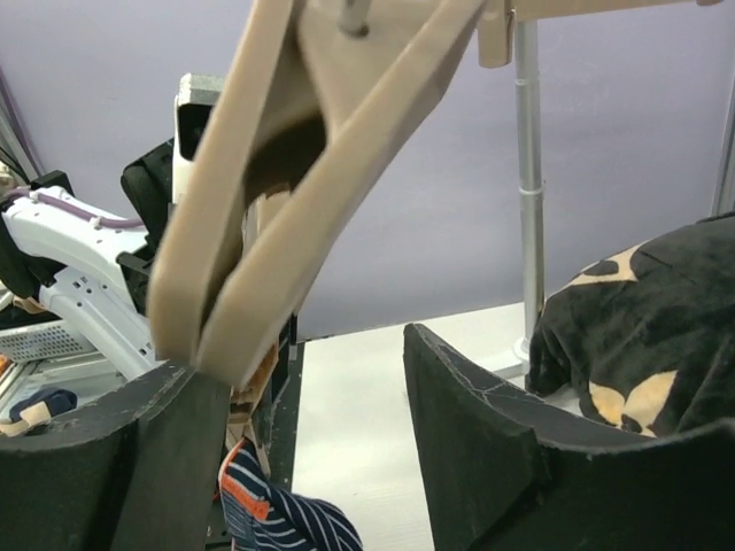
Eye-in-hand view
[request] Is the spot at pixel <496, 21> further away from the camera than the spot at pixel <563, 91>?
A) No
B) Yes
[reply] A)
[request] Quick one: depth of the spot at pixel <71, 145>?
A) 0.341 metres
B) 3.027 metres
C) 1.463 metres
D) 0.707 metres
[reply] D)
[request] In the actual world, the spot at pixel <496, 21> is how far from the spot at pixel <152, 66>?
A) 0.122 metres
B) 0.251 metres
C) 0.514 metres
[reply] C)
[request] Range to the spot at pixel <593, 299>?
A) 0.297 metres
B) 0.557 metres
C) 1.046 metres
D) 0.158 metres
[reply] B)
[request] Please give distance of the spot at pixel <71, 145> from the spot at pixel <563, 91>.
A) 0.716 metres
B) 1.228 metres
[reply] A)
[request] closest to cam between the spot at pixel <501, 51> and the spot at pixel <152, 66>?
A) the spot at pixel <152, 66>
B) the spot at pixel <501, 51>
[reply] B)
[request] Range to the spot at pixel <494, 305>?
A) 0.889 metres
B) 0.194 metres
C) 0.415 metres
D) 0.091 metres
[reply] A)
